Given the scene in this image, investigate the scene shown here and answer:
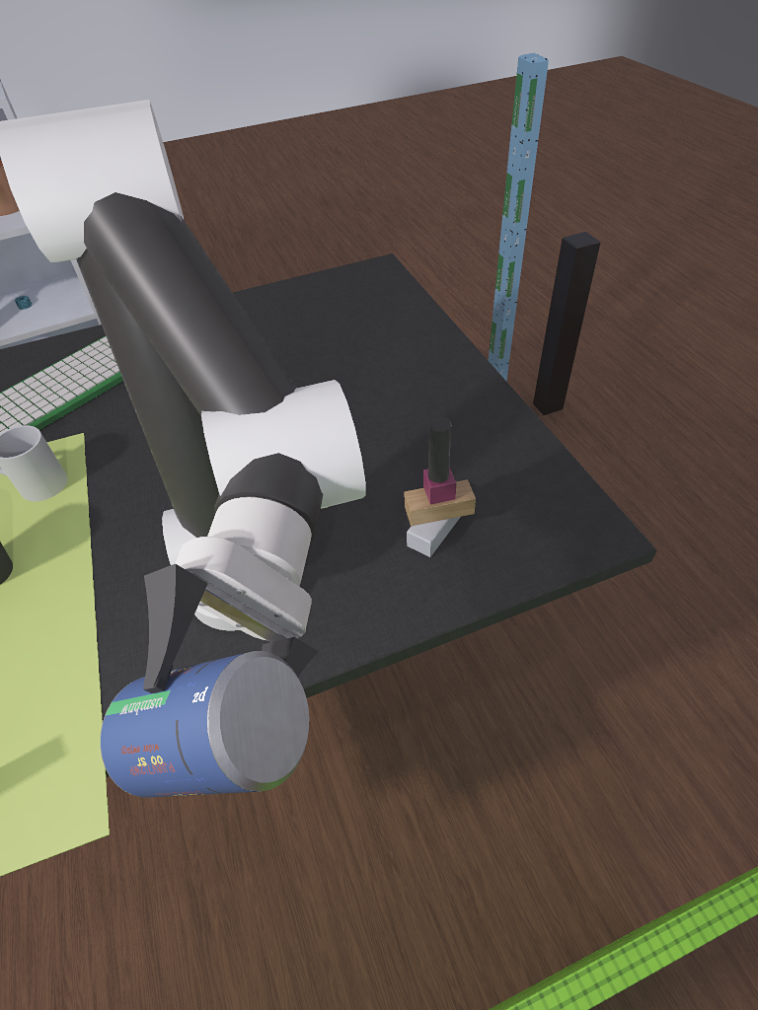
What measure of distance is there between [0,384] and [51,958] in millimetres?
1143

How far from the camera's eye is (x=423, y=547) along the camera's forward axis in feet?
2.580

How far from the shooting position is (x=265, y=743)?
0.334m

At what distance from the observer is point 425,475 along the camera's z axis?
0.760 m

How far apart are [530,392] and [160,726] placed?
2187 mm

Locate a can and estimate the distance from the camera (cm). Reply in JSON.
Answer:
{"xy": [208, 729], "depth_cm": 31.3}

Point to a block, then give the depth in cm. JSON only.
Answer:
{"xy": [439, 510], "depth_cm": 77.6}

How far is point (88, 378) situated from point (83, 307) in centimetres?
61.4

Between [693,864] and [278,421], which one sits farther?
[693,864]

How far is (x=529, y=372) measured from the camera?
2.416m

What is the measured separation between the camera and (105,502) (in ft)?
2.912

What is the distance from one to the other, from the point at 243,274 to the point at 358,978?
2.828 m

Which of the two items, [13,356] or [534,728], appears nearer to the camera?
[13,356]

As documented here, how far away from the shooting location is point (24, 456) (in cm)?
83.5

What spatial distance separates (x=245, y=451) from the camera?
1.477ft

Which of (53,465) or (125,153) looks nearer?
(125,153)

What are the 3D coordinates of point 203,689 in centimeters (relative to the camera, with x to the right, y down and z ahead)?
(-9.3, 9.8, 32.8)

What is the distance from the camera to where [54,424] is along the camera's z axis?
3.308ft

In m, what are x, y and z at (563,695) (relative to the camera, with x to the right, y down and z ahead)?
(0.464, 0.481, 1.552)
